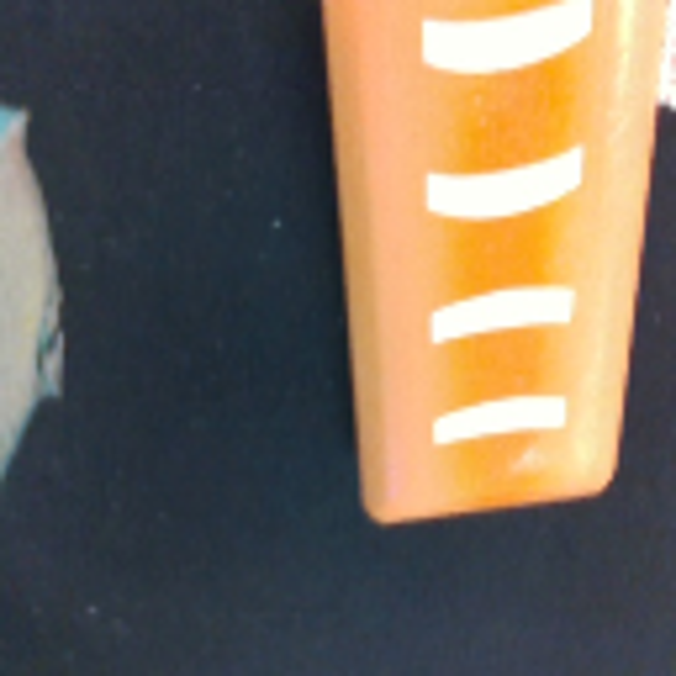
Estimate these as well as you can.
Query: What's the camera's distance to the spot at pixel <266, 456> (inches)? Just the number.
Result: 4.7
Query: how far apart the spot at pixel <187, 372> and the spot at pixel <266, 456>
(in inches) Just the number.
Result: 0.7
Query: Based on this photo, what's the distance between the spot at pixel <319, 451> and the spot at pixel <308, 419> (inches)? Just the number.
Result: 0.2
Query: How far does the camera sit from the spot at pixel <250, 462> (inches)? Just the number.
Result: 4.7
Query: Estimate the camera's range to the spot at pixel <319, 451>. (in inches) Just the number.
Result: 4.7
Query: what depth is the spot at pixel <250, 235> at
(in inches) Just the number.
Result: 4.1
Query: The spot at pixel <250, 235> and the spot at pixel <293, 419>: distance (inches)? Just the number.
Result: 1.1
